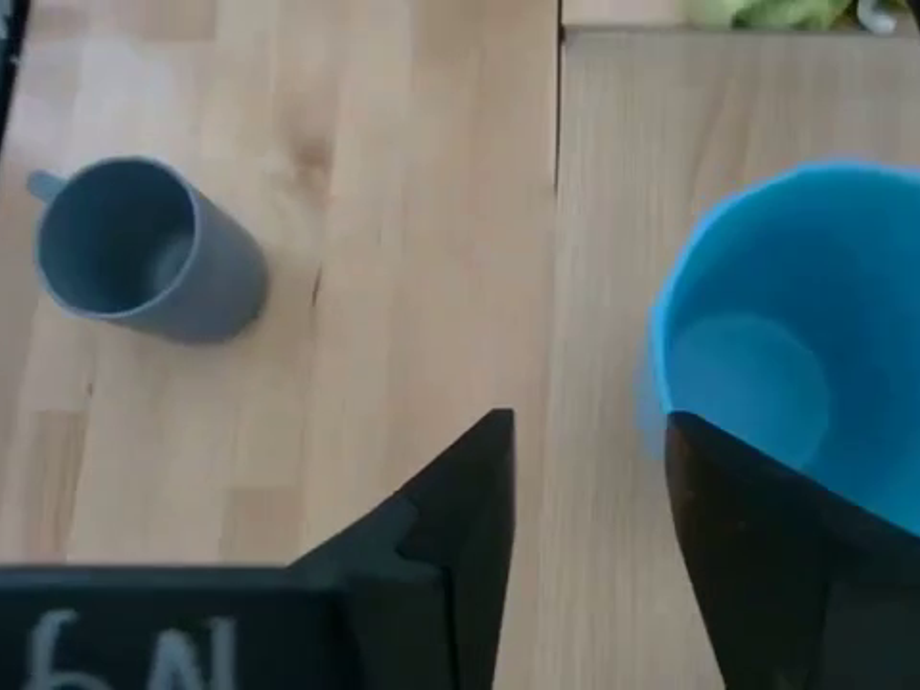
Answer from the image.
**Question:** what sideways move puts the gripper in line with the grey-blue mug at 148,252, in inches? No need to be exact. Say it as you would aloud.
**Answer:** Left: ten inches.

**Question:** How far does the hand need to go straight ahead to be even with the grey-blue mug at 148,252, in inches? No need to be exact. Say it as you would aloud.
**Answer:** Eleven inches.

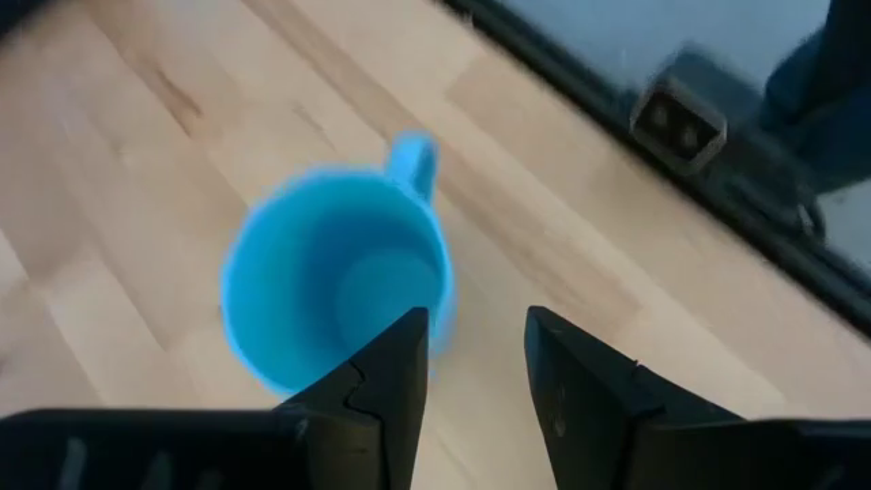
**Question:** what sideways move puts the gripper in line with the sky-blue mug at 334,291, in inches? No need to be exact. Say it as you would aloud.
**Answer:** Left: three inches.

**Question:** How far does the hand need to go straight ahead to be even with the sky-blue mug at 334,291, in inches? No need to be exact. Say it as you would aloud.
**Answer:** Five inches.

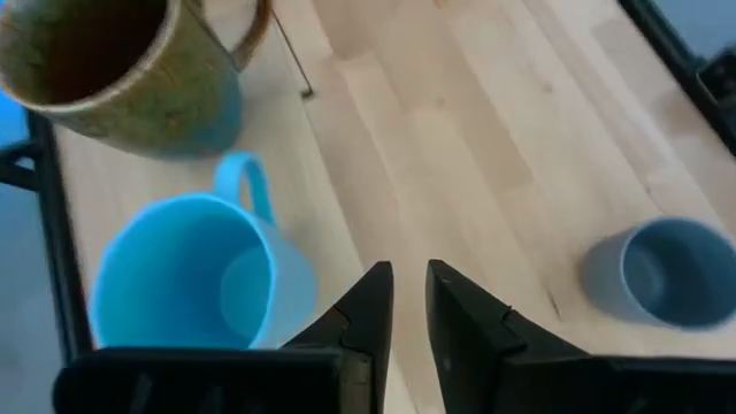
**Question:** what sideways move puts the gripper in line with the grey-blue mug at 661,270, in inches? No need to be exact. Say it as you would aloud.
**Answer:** Right: ten inches.

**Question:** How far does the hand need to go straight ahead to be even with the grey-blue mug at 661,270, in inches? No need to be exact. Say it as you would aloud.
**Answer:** Eight inches.

